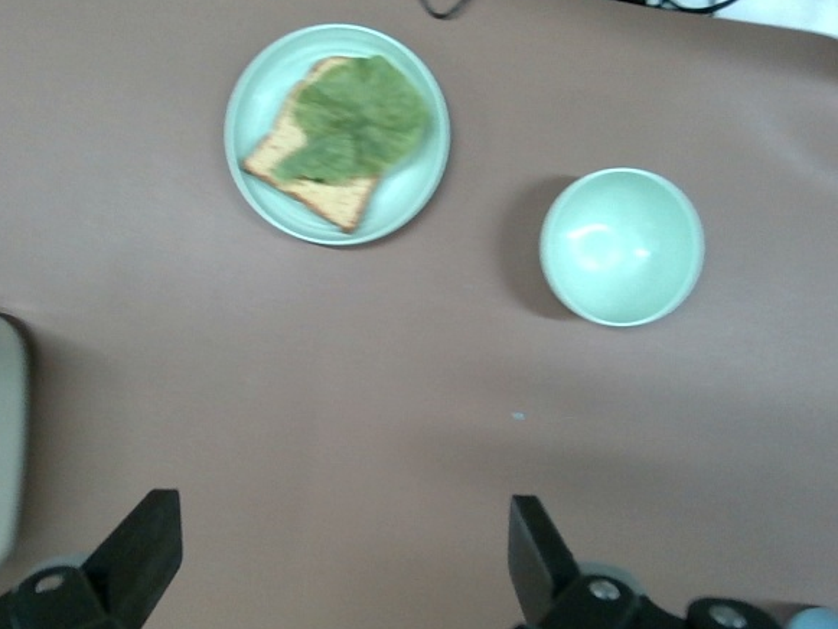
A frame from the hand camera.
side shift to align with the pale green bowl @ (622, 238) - right 9 inches
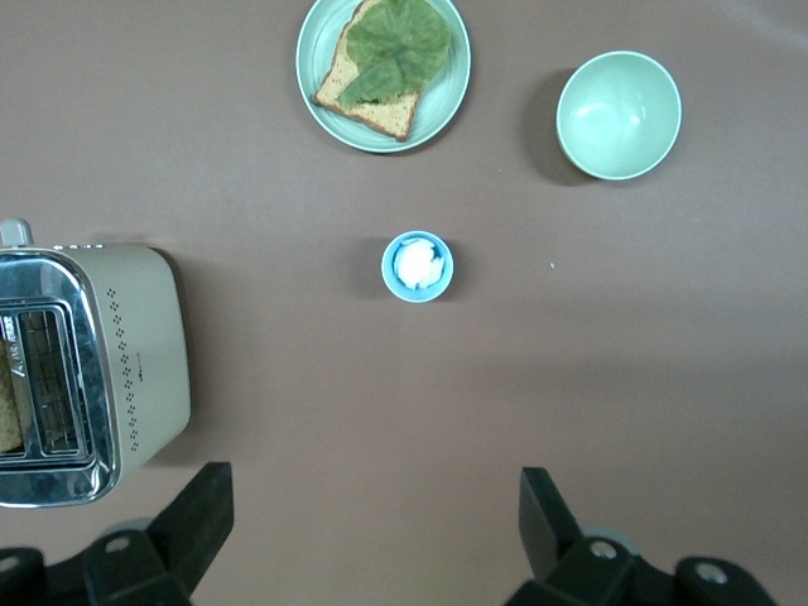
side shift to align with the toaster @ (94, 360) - left 11 inches
